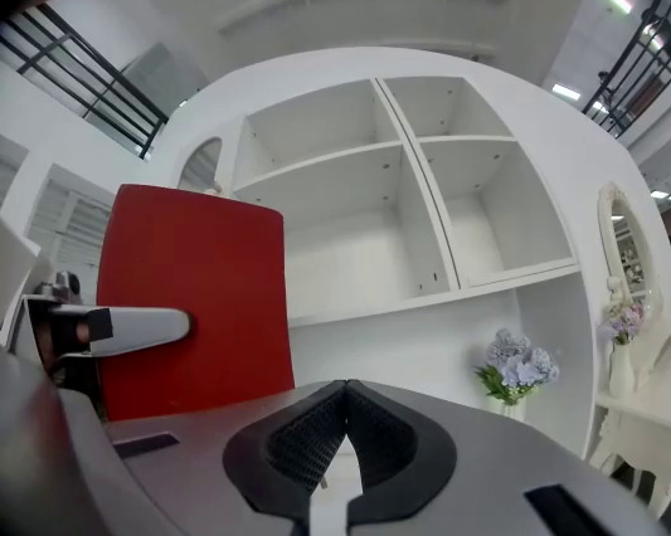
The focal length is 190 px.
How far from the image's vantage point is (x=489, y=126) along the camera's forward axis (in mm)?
364

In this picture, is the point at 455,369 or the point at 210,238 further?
the point at 455,369

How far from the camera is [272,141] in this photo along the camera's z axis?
1.966 feet

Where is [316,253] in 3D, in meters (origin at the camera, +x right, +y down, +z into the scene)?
(-0.058, -0.045, 0.582)

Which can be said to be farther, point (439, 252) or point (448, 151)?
point (448, 151)

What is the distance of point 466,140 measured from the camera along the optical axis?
1.031ft

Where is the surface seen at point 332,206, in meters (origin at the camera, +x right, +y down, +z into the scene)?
(-0.009, -0.173, 0.531)

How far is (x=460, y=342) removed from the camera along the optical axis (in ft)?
1.394

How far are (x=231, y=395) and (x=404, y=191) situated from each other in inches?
18.81

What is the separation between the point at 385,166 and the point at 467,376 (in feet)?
1.912

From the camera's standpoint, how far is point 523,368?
229 millimetres

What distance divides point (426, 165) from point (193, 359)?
435 mm

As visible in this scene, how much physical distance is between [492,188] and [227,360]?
693mm

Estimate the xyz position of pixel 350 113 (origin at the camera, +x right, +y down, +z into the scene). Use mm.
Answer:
(39, -507, 536)

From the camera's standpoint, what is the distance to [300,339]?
52.9 cm

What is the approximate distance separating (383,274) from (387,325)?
14.0 cm

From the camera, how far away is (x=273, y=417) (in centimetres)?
6.3

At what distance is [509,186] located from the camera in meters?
0.362

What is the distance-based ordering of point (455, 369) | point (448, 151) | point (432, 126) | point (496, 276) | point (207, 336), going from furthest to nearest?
point (432, 126) > point (455, 369) > point (448, 151) > point (496, 276) > point (207, 336)

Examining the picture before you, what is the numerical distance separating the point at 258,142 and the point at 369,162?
42.0 cm

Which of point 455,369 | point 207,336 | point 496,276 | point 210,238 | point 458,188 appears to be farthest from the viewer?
point 458,188

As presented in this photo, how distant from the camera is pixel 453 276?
26.1 cm

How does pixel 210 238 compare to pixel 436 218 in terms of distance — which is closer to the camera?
pixel 210 238
